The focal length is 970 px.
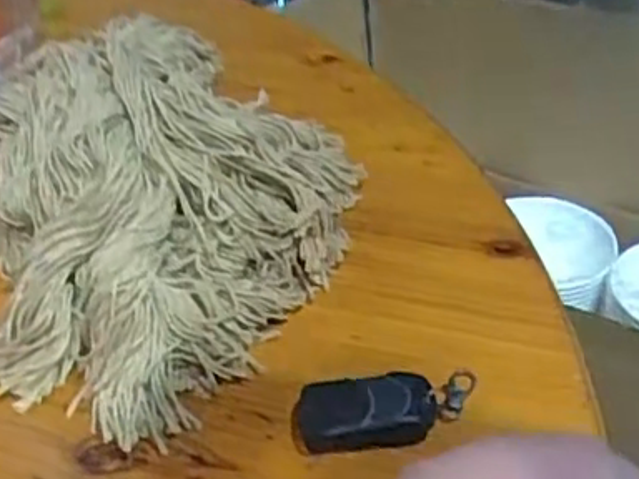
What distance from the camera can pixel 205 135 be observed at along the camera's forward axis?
1.621ft

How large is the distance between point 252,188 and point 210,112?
0.05 metres

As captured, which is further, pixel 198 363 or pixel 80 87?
pixel 80 87

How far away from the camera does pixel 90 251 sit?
46.7cm

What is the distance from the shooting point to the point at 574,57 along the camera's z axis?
1.03 m

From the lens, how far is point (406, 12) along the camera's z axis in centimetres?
101.2

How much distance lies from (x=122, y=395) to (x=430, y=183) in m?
0.24

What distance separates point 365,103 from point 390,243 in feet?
0.49

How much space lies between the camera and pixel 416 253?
0.55m

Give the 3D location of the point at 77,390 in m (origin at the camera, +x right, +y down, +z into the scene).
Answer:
(-0.114, 0.071, 0.464)

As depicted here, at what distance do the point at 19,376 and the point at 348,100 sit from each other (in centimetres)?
31.2

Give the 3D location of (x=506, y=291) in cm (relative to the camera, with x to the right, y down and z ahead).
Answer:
(10.1, 2.8, 51.8)

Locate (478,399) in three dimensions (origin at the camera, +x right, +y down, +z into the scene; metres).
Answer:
(0.075, 0.076, 0.457)

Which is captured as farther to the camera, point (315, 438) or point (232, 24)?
point (232, 24)

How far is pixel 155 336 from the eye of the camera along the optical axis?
456 millimetres

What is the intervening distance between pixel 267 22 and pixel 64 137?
0.902ft

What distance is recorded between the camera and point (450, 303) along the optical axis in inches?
20.23

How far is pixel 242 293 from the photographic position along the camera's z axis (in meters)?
0.48

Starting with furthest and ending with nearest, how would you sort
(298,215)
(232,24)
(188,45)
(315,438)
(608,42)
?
(608,42)
(232,24)
(188,45)
(298,215)
(315,438)

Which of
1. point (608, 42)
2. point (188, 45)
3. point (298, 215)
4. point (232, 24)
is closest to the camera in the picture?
point (298, 215)

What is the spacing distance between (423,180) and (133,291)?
21.4 cm

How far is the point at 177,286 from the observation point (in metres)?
0.48

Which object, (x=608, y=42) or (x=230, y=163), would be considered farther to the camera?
(x=608, y=42)
